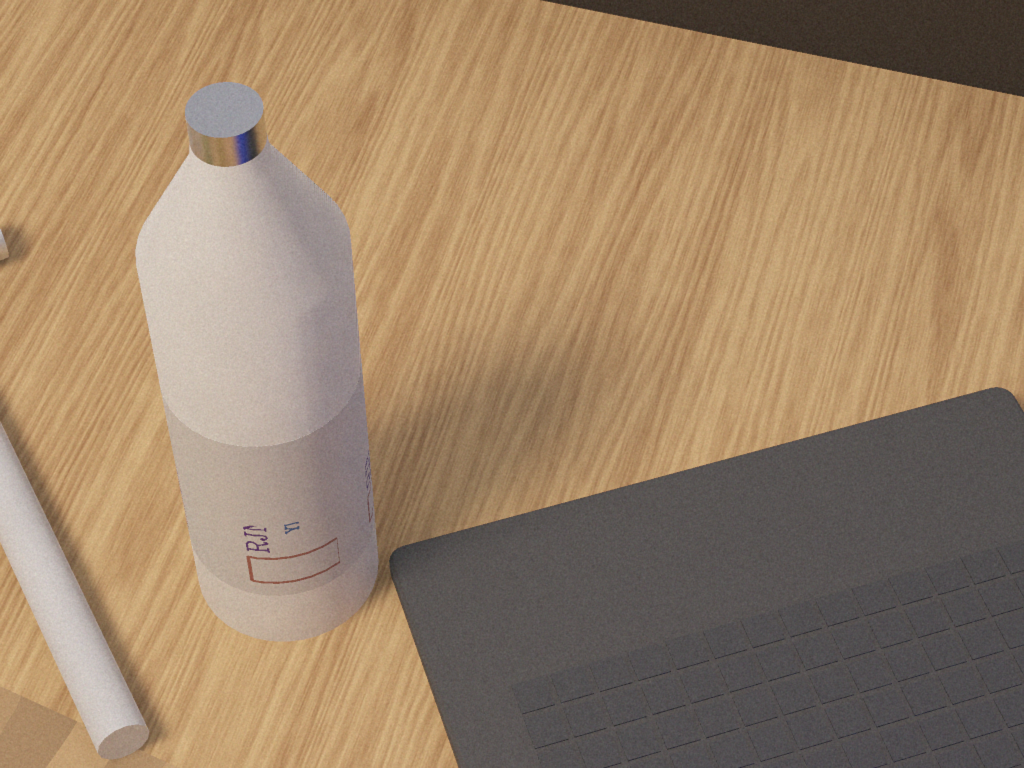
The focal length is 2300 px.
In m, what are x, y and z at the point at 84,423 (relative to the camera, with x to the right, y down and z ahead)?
(-0.219, 0.020, 1.175)

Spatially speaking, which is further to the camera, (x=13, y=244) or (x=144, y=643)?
(x=13, y=244)

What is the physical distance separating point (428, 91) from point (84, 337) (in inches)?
10.04

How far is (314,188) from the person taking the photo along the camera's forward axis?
3.046ft

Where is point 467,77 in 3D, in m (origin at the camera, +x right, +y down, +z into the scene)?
(-0.026, -0.178, 1.331)

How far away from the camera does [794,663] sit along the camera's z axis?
3.512ft

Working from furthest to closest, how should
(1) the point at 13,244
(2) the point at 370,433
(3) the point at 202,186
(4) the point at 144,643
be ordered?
1. (1) the point at 13,244
2. (2) the point at 370,433
3. (4) the point at 144,643
4. (3) the point at 202,186

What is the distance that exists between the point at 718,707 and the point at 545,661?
0.083 m

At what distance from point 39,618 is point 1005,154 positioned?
0.593 metres

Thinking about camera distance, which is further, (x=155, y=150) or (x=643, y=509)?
(x=155, y=150)

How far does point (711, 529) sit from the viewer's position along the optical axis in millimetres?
1119

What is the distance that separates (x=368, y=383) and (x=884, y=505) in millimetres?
272

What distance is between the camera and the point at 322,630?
43.08 inches

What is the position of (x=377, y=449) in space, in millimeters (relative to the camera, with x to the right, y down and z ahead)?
(-68, 33, 1165)

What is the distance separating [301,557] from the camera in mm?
1042

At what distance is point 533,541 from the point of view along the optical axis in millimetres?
1115

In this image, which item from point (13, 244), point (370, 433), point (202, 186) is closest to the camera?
point (202, 186)

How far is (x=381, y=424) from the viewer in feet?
3.853

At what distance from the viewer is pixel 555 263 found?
124.2 cm

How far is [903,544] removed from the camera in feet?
3.652

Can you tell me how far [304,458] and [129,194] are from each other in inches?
13.44

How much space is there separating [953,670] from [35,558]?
43.5 cm
